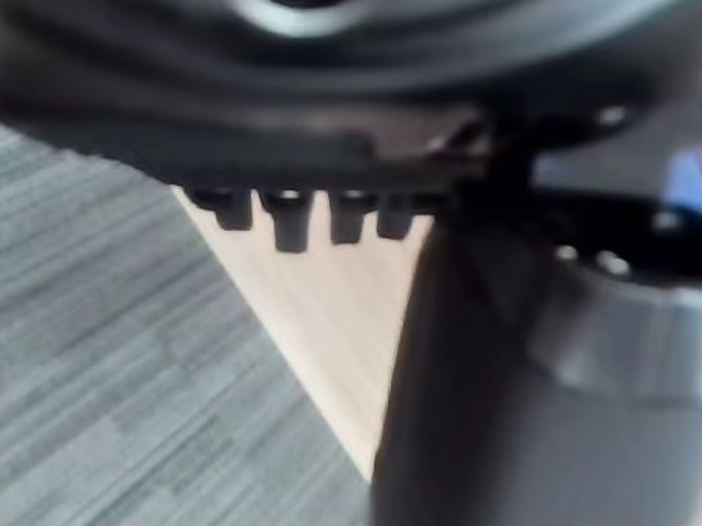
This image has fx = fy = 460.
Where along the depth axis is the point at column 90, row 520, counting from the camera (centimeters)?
50.6 cm
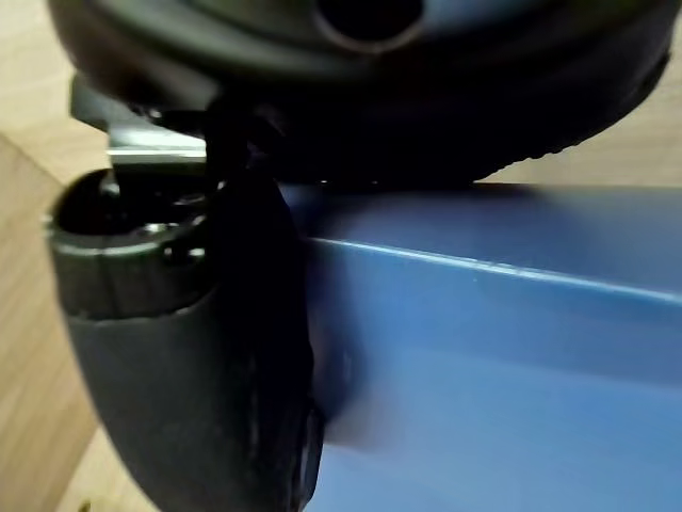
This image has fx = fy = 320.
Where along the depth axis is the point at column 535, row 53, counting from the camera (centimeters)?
4.2 cm
